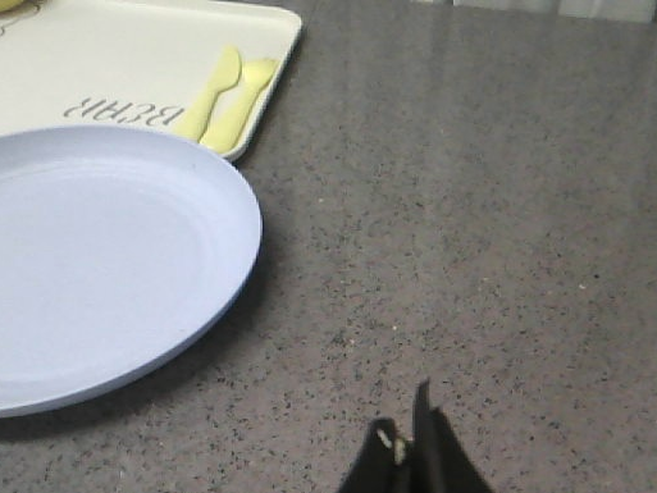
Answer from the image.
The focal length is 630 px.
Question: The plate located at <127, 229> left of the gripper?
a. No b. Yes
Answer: b

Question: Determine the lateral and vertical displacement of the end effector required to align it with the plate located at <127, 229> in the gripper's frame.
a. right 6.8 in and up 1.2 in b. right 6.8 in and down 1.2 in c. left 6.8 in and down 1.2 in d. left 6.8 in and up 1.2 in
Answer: c

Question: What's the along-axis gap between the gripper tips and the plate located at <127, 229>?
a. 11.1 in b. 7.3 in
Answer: a

